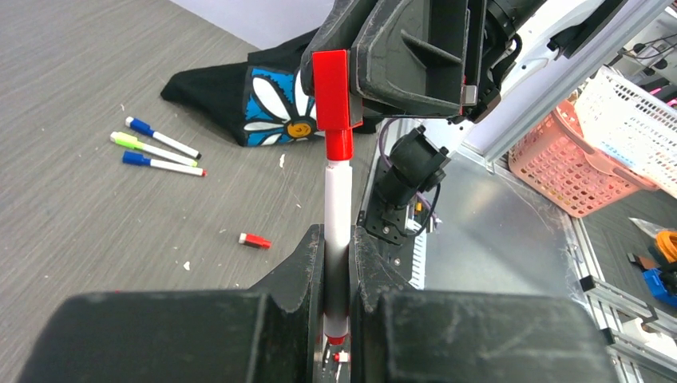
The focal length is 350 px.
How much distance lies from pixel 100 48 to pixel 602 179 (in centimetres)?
102.8

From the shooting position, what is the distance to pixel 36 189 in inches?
15.26

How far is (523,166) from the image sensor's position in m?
0.840

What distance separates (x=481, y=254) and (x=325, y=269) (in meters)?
0.596

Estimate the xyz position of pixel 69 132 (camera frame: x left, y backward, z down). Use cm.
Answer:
(35.2, -44.6, -8.0)

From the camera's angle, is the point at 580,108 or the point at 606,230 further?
the point at 606,230

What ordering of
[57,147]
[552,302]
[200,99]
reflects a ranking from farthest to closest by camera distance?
[200,99]
[57,147]
[552,302]

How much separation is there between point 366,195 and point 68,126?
0.446m

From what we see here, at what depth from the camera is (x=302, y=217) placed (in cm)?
52.2

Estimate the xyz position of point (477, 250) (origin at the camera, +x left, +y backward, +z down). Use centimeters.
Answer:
(-25.9, -64.2, 10.5)

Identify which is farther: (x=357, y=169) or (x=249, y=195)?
(x=357, y=169)

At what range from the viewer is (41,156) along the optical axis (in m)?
0.412

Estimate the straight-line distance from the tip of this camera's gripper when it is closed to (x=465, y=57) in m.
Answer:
0.102

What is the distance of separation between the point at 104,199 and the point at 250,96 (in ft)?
0.777

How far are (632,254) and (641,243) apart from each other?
305mm

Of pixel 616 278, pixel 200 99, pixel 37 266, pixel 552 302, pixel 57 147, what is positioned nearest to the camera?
pixel 552 302

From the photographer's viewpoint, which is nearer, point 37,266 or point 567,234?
point 37,266

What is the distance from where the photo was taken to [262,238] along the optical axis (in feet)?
1.503

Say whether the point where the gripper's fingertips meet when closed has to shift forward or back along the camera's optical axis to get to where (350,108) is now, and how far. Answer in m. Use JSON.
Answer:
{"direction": "back", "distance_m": 0.043}

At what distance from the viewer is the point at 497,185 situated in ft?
2.674

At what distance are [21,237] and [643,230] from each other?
4166 mm

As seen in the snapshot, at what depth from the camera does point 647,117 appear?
64.9 centimetres

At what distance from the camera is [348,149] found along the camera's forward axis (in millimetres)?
110

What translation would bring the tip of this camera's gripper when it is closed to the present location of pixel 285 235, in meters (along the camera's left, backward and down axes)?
(0.072, -0.340, 0.042)

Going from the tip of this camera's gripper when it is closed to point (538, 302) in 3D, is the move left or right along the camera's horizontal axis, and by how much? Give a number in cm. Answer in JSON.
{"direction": "right", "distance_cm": 2.2}

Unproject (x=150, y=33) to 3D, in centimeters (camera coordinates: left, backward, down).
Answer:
(34.6, -62.9, -29.4)

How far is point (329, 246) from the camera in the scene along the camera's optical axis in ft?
0.387
